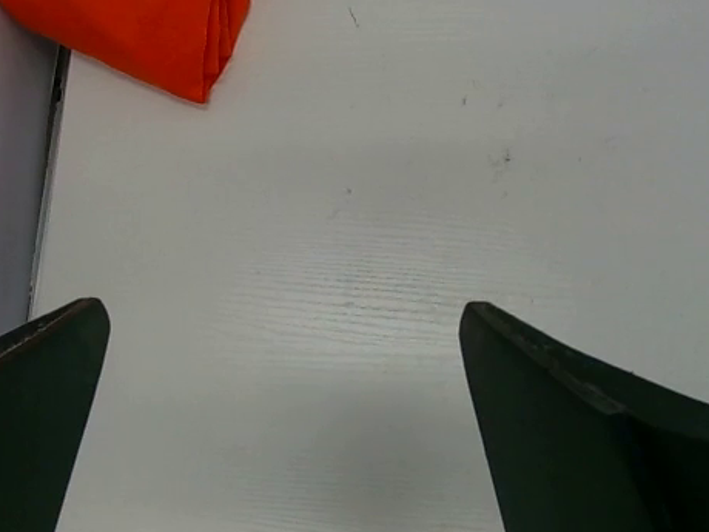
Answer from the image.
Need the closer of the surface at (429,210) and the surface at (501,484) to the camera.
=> Going with the surface at (501,484).
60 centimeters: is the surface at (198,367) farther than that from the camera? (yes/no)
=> no
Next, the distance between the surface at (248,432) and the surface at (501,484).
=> ~24.5 centimeters
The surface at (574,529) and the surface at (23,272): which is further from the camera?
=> That's the surface at (23,272).
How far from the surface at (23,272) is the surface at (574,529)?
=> Around 37.8 centimeters, point to point.
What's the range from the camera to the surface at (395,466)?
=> Roughly 34.0 centimeters.
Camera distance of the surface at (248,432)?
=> Roughly 34.7 centimeters from the viewpoint.
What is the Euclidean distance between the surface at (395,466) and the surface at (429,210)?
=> Roughly 14.7 centimeters.
